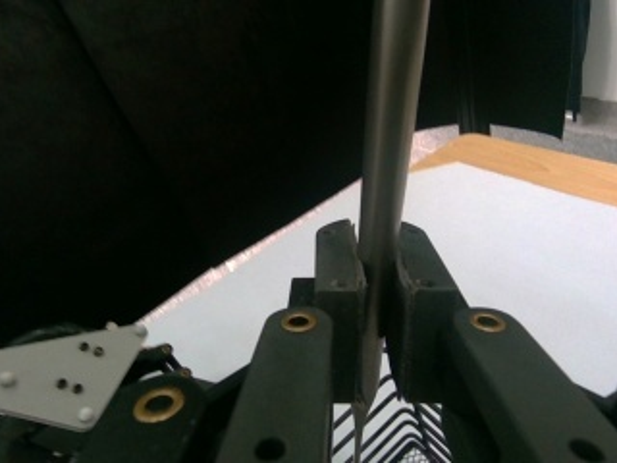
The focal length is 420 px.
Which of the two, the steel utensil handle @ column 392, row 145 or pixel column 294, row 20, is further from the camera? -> I'd go with pixel column 294, row 20.
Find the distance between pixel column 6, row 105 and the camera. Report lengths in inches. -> It's about 36.3 in away.
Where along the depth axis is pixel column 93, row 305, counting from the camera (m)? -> About 1.139 m.
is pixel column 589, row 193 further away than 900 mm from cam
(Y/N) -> N
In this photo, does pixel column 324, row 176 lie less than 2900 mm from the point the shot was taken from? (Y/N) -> Y
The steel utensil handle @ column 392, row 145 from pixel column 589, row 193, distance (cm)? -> ~41.7 cm
